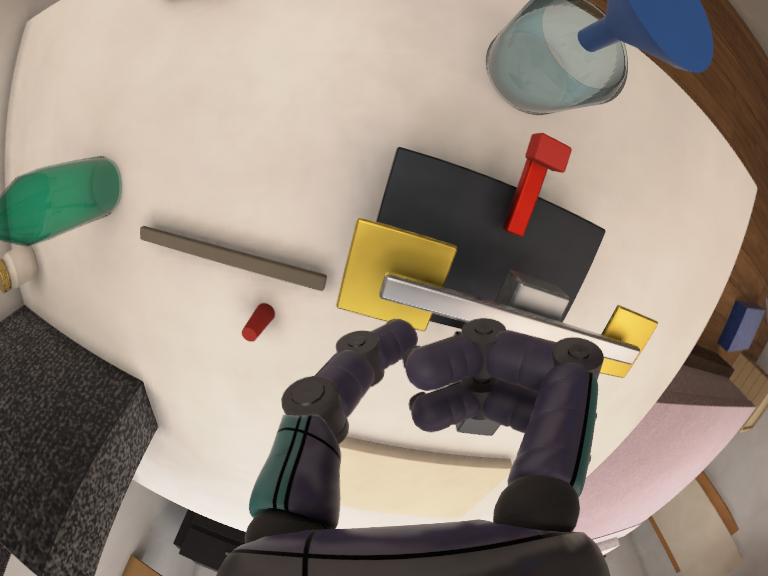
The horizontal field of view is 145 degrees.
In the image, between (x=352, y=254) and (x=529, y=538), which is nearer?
(x=529, y=538)

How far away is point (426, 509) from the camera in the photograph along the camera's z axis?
44.7 cm

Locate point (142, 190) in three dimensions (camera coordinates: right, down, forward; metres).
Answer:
(-0.270, -0.109, 0.252)

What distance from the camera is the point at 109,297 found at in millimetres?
314

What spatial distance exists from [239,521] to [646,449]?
143.6 centimetres

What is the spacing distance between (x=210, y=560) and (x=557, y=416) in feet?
5.629

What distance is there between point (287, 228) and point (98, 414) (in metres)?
0.420

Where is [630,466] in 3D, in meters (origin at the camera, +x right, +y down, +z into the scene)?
(1.005, 0.727, 0.795)

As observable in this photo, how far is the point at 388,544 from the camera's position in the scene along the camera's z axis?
0.026 m

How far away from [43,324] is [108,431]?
0.351 meters

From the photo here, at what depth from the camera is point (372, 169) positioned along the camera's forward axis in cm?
24.5

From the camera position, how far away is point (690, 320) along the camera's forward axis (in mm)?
294

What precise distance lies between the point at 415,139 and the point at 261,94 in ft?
0.473

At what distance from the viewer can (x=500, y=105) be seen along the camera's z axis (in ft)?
0.706

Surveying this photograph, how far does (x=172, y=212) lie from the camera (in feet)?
0.864

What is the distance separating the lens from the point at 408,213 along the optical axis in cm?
20.4

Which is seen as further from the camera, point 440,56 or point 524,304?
point 440,56

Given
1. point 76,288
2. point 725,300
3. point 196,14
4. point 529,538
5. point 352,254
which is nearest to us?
point 529,538

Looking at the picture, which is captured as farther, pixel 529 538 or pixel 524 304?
pixel 524 304

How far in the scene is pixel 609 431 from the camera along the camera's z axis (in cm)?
38.9

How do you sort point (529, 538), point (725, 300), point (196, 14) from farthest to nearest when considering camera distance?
1. point (725, 300)
2. point (196, 14)
3. point (529, 538)

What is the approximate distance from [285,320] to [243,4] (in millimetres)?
332

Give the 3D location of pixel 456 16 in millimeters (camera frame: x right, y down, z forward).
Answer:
(62, -233, 182)
